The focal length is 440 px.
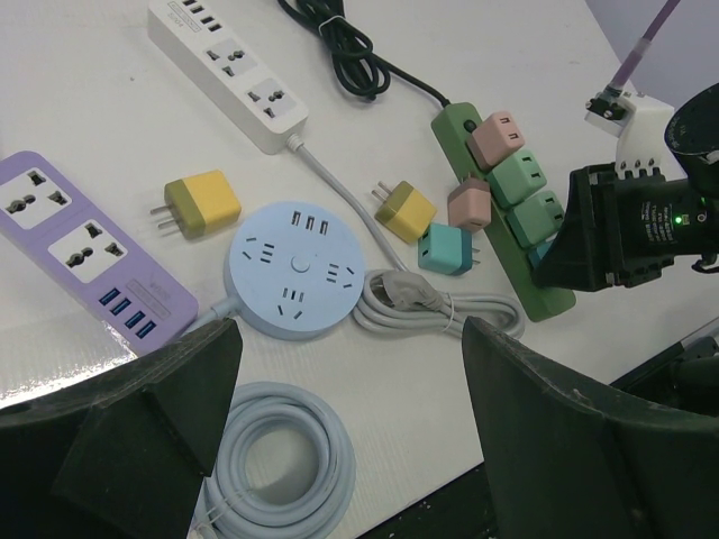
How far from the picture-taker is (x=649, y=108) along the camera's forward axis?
33.0 centimetres

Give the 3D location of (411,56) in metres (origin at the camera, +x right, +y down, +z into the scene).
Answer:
(0.055, -0.254, 0.512)

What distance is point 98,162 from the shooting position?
33.2cm

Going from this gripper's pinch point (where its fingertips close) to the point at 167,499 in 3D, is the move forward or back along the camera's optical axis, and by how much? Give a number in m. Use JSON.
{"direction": "back", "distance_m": 0.055}

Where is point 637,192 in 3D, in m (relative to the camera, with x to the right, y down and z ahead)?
(0.208, -0.062, 0.331)

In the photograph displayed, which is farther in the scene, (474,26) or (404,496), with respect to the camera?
(474,26)

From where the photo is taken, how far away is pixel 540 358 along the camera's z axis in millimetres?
102

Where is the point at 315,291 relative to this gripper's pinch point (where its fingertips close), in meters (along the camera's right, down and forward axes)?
(-0.033, -0.003, 0.187)

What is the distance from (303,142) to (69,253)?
20.6cm

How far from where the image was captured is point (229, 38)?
379 millimetres

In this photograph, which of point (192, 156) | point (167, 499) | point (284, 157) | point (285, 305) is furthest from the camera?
point (284, 157)

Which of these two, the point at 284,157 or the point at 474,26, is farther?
the point at 474,26

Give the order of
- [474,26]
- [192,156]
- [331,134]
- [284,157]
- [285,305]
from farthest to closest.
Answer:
[474,26] → [331,134] → [284,157] → [192,156] → [285,305]

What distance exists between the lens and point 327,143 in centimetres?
42.2

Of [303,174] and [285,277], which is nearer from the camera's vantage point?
[285,277]

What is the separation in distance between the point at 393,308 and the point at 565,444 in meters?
0.291

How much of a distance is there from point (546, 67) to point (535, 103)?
0.084 meters

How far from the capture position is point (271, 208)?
13.56 inches

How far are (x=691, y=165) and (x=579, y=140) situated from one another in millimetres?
370

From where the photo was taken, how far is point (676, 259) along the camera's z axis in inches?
23.20

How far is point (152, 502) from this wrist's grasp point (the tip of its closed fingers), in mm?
78

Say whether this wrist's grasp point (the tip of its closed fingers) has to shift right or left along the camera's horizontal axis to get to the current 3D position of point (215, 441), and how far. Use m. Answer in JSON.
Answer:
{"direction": "left", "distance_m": 0.037}

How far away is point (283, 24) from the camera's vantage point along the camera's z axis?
45.1 centimetres

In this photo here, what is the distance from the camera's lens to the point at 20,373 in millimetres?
273

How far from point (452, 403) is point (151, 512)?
326mm

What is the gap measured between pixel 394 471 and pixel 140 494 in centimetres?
29.3

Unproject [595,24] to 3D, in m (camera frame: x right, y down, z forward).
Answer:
(0.383, -0.413, 0.718)
